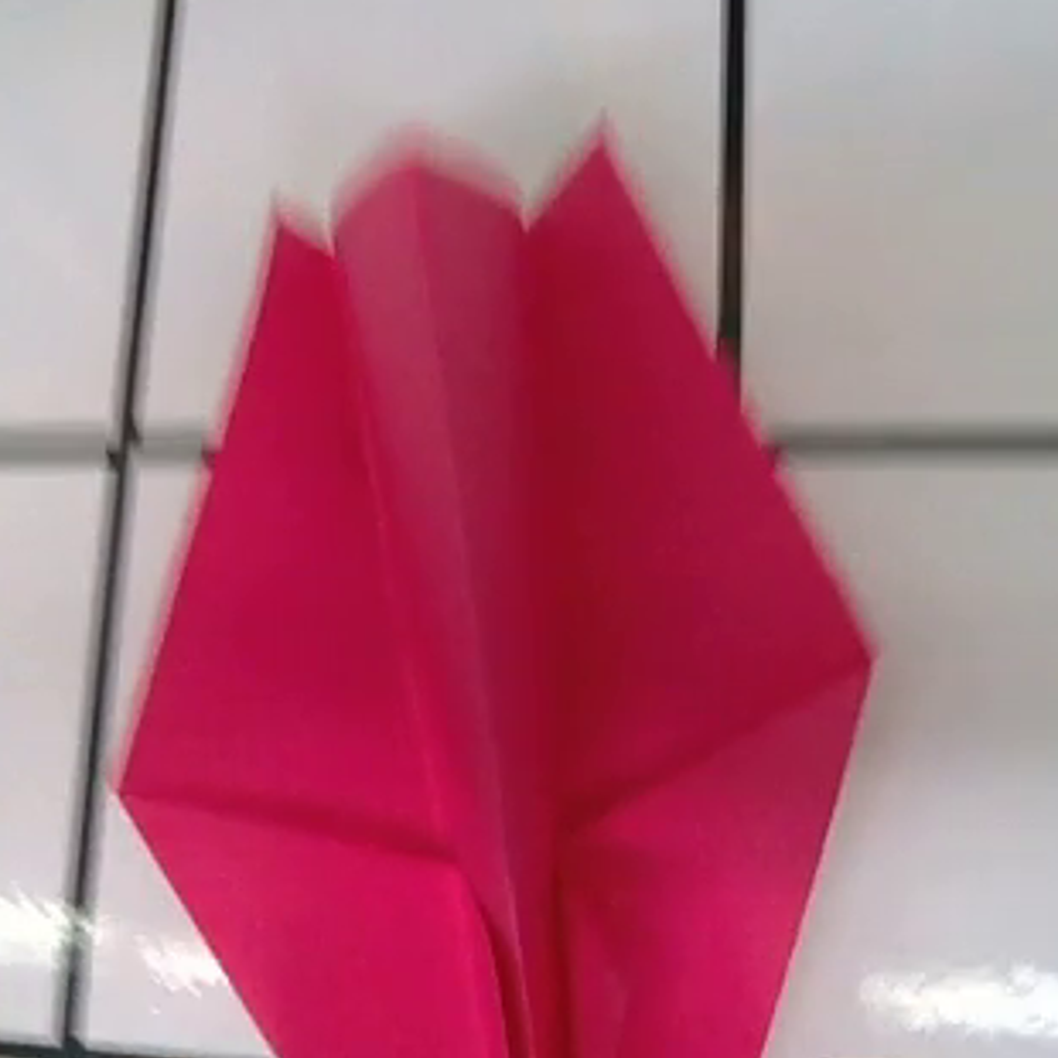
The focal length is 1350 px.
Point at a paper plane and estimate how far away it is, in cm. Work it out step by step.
Location: (479, 837)
Edges: (152, 676), (818, 867)
Span in pixels = √((818 - 152)² + (867 - 676)²) = 693 px
Real span ≈ 9.8 cm
Distance from the camera = focal length × real span / span in pixels = 1350 × 9.8 / 693 = 19.1 cm
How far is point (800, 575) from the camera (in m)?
0.189
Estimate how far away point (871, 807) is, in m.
0.195
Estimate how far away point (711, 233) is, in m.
0.215
